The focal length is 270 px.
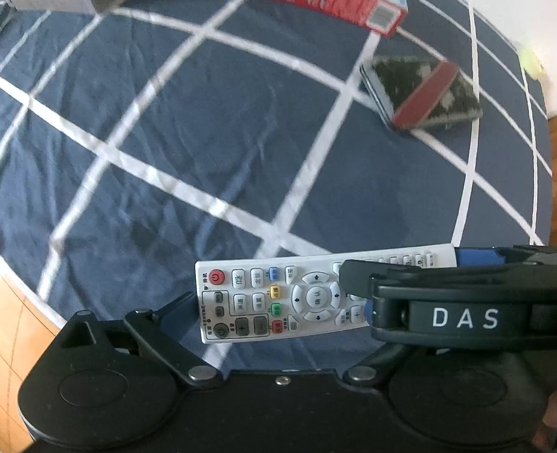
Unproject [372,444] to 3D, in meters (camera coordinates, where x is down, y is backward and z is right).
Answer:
(0.041, -0.036, 0.017)

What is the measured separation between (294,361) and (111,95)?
0.907 feet

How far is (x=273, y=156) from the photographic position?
0.20 metres

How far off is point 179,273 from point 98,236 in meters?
0.07

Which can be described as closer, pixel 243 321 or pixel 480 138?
pixel 243 321

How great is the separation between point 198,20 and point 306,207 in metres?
0.23

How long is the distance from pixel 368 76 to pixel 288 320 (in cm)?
21.5

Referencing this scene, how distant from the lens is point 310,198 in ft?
0.67

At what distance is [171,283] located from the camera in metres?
0.18

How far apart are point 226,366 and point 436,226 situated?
215 mm

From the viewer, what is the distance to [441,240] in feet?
0.72

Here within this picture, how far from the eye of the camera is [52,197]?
0.17 metres

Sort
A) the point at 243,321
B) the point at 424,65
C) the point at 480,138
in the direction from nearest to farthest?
the point at 243,321, the point at 424,65, the point at 480,138

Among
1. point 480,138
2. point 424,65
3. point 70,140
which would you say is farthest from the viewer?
point 480,138

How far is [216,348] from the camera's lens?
0.18 metres

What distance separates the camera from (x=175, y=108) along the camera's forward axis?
0.653ft

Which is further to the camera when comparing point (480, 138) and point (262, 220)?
point (480, 138)

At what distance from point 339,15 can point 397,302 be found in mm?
309

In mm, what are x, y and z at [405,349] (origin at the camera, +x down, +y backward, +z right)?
(37, -69, 38)

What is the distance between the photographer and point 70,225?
17.5cm

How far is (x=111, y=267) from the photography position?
177 millimetres

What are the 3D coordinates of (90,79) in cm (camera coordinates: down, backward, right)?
(-14.5, -19.0, -18.6)
